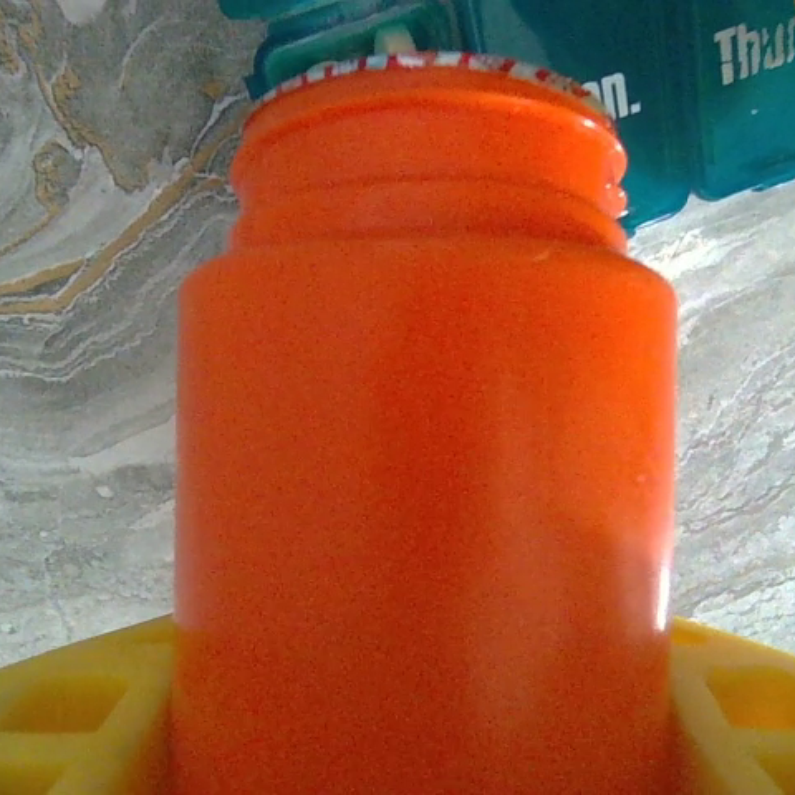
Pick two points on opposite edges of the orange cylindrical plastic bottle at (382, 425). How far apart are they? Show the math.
True size ≈ 4.8 cm
Edge pixels: (179, 422), (672, 431)
Apparent size = √((672 - 179)² + (431 - 422)²) = 493 px
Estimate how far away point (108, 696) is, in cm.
6.8
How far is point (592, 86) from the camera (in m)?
0.087
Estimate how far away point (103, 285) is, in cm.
10.8
